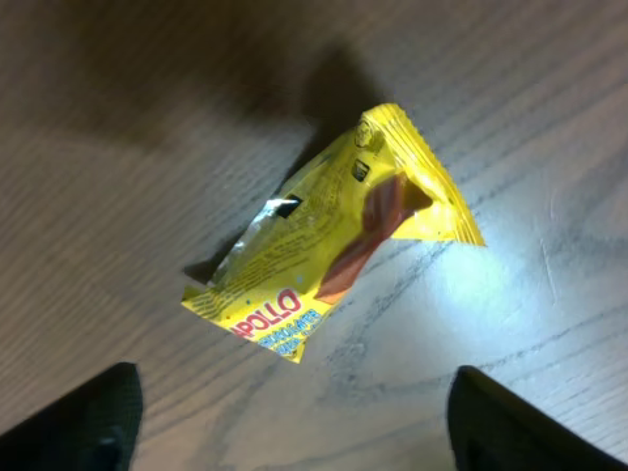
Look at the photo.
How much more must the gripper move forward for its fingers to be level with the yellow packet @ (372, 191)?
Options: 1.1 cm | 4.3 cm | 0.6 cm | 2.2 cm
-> 4.3 cm
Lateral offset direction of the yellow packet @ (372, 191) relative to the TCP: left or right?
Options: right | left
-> right
